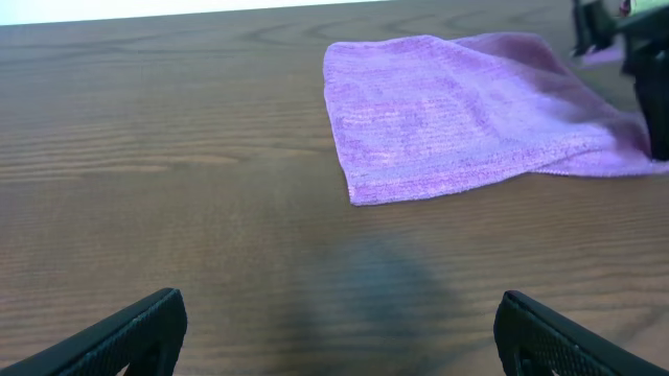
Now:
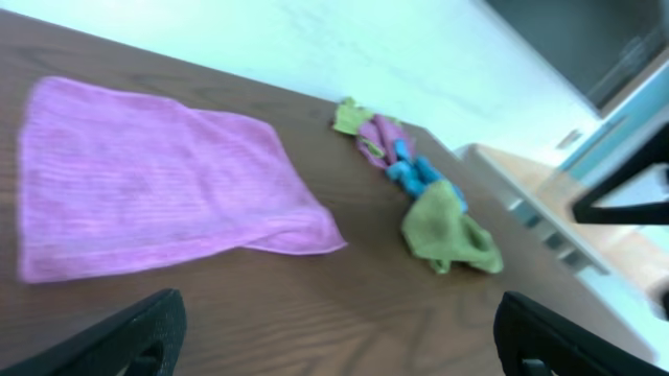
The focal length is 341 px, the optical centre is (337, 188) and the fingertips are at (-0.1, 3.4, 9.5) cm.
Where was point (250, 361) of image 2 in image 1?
[564, 295]
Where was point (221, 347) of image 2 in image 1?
[526, 275]
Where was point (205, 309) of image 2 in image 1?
[503, 235]
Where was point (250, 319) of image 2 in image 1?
[558, 249]
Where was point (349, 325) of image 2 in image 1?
out of view
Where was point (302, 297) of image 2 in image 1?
[625, 229]
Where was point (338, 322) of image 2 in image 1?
out of view
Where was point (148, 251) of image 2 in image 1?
[440, 177]
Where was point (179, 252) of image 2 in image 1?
[468, 178]
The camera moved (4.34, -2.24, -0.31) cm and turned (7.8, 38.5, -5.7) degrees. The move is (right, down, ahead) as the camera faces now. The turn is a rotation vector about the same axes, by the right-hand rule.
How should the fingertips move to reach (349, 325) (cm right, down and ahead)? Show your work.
Same point in image 1: out of view, so can't triangulate
Estimated depth ≈ 34.0 cm
Right of the camera = (x − centre x) × depth ÷ focal length = (349 − 337) × 34.0 ÷ 341 = 1.2 cm
Down from the camera = (y − centre y) × depth ÷ focal length = (325 − 188) × 34.0 ÷ 341 = 13.7 cm
Offset = (right, down, depth) − fingertips = (1.2, 13.7, 34.0) − (-0.1, 3.4, 9.5) = (1.3, 10.3, 24.5) cm
Would closing now pinch that exact spot? no
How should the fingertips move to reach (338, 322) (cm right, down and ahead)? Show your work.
Same point in image 1: out of view, so can't triangulate
Estimated depth ≈ 33.6 cm
Right of the camera = (x − centre x) × depth ÷ focal length = (338 − 337) × 33.6 ÷ 341 = 0.1 cm
Down from the camera = (y − centre y) × depth ÷ focal length = (322 − 188) × 33.6 ÷ 341 = 13.2 cm
Offset = (right, down, depth) − fingertips = (0.1, 13.2, 33.6) − (-0.1, 3.4, 9.5) = (0.2, 9.8, 24.1) cm
Would closing now pinch that exact spot? no
